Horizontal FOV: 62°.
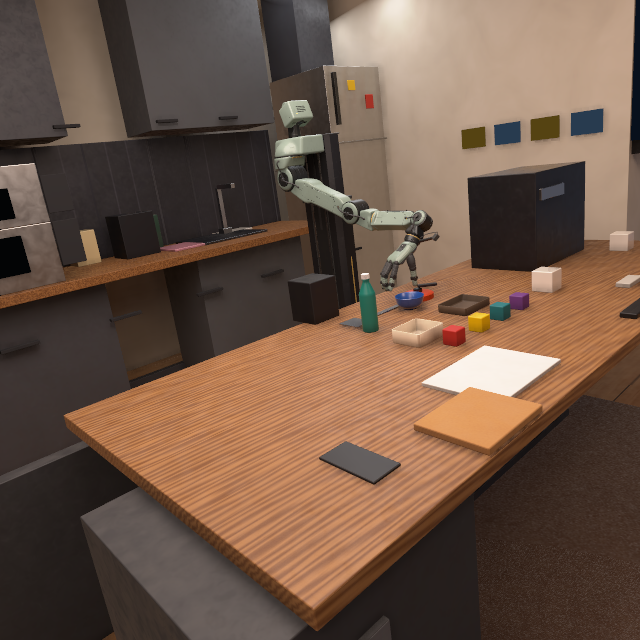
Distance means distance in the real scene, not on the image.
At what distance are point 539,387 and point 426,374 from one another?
283 millimetres

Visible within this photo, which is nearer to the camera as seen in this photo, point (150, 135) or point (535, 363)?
point (535, 363)

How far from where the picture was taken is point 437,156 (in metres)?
3.927

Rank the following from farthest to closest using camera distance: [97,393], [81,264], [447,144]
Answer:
[447,144]
[81,264]
[97,393]

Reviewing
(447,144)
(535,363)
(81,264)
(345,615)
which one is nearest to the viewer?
(345,615)

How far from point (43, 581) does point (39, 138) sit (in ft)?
7.491

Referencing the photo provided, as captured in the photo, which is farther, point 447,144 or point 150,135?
point 447,144

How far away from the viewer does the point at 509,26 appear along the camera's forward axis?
3.298 metres

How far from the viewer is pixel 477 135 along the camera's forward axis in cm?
363.6

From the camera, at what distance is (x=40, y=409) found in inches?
109.00

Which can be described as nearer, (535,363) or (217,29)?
(535,363)

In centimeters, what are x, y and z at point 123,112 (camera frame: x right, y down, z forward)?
(-126.0, -133.0, 341.8)

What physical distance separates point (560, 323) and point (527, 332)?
12.7 centimetres

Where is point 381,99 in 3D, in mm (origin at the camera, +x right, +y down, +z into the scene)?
(478, -1714, 4145)

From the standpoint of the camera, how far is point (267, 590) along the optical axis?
80.9 cm

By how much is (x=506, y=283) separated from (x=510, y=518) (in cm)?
91.1

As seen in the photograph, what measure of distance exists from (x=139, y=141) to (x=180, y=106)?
0.371m

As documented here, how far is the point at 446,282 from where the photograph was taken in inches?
91.99

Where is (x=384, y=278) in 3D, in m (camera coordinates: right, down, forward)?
(0.252, -0.162, 2.080)

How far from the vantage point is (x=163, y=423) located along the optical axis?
1.332 meters

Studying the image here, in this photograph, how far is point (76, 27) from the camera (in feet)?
11.369

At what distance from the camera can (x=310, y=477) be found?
102.1 centimetres

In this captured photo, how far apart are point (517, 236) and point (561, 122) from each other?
1.379 meters
